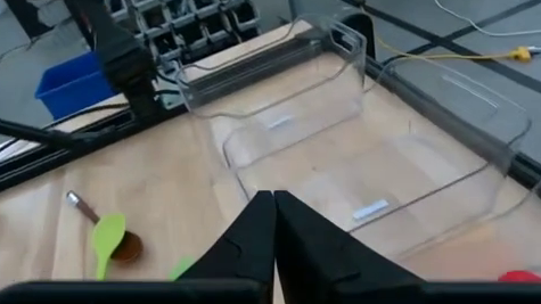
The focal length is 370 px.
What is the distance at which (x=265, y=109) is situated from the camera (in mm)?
611

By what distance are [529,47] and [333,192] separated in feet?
6.659

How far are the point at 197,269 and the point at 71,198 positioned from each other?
1.875ft

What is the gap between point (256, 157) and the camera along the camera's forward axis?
528mm

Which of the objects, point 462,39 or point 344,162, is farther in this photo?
point 462,39

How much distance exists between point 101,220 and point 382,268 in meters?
0.487

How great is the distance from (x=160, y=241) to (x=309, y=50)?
0.441 metres

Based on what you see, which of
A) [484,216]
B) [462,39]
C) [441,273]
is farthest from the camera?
[462,39]

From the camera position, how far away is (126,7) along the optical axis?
6.486 feet

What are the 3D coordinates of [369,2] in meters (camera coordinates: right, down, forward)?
(0.739, -1.127, 2.816)

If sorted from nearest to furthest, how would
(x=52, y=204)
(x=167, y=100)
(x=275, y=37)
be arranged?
(x=52, y=204), (x=167, y=100), (x=275, y=37)

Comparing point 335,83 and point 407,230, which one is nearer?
point 407,230

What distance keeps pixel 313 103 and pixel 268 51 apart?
19.3 cm

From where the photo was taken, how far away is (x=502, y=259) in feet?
1.160

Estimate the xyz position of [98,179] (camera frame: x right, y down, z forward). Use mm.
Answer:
(-282, 45, 577)

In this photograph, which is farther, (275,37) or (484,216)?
(275,37)

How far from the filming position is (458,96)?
43.8 centimetres

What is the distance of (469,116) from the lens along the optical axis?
44.1 cm

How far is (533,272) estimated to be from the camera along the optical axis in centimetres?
33.9

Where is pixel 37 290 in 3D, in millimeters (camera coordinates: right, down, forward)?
(-22, 13, 33)

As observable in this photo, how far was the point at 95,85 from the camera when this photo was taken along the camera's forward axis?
6.552 feet

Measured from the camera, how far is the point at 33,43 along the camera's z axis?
146.67 inches

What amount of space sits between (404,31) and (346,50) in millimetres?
1962
